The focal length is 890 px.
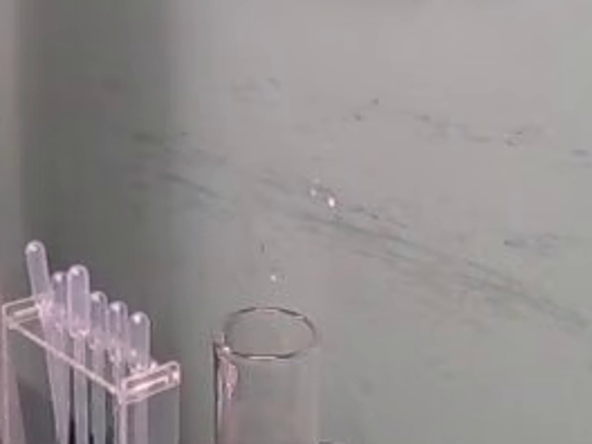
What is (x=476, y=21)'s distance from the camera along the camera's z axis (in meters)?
0.772

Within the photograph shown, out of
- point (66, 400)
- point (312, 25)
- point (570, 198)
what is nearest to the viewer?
point (66, 400)

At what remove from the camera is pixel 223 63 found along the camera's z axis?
101.2 centimetres

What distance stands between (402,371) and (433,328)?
6.5 cm

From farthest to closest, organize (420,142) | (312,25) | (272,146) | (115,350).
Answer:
(272,146)
(312,25)
(420,142)
(115,350)

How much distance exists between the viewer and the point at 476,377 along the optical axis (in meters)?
0.840

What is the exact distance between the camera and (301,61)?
0.924 m

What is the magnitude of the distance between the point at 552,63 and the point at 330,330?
379 millimetres

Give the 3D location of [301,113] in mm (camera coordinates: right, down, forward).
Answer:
(5, -116, 938)

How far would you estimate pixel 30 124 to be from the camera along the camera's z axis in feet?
4.446

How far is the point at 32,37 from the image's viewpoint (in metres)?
1.313

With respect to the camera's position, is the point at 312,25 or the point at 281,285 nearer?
the point at 312,25

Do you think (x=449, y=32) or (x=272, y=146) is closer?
(x=449, y=32)

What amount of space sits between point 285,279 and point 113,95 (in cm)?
38.1

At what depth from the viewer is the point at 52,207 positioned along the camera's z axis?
53.10 inches

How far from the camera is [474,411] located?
33.35 inches

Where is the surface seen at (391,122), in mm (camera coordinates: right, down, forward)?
(90, -96, 854)

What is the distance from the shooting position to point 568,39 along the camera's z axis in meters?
0.717

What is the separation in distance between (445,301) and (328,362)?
0.585 feet

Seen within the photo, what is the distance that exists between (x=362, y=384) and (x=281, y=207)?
0.207 metres

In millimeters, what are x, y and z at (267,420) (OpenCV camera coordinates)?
(-5, 32, 143)

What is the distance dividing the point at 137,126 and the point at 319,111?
1.079 ft

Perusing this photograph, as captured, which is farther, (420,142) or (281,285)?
(281,285)
